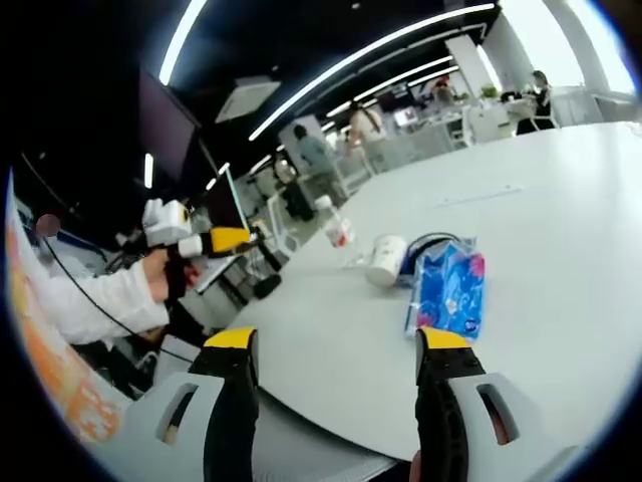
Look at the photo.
Operator: Suppose a depth-based mist overlay is applied to the picture. Which of the cup or the blue pack would be hidden less by the mist?
Robot: the blue pack
Operator: With a depth crop keeping only points closer than some threshold, which of the blue pack or the cup could be kept while the other is removed?
Robot: the blue pack
Operator: If this photo were placed immediately to the right of another photo, would the blue pack be closer to the join than to this photo's outer edge?
Robot: no
